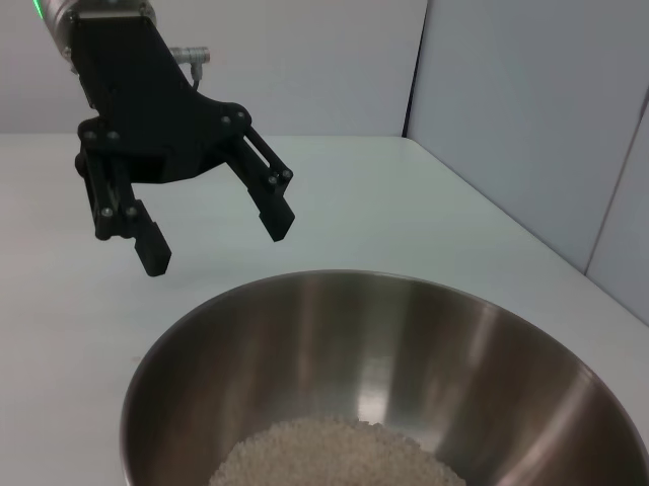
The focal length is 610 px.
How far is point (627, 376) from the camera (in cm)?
44.6
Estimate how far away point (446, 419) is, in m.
0.350
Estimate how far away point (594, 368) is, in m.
0.450
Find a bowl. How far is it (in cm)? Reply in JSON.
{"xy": [422, 358], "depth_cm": 36.4}
